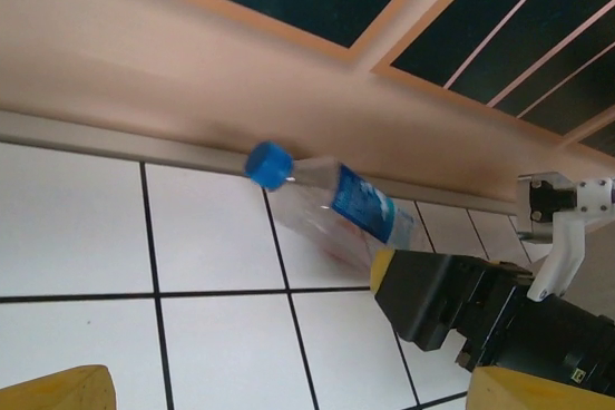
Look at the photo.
The blue label, left or right of the fingertips, and how much?
A. 2.1 inches to the left B. 2.1 inches to the right
Answer: B
Approach-axis distance from fingertips to the blue label, please.
A. 8.9 inches B. 5.9 inches
Answer: A
